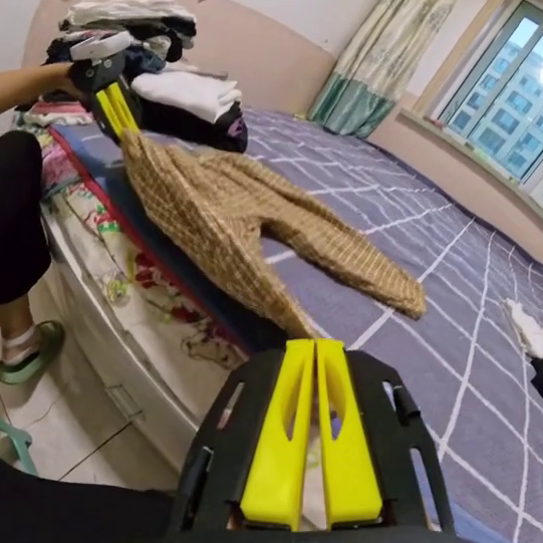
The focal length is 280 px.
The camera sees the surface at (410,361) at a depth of 40.8 centimetres.
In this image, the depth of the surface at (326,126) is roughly 206.7 centimetres.
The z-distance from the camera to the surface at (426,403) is 34.5 centimetres.
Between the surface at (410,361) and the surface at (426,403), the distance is 8.0 centimetres.
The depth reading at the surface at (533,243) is 153.6 centimetres.
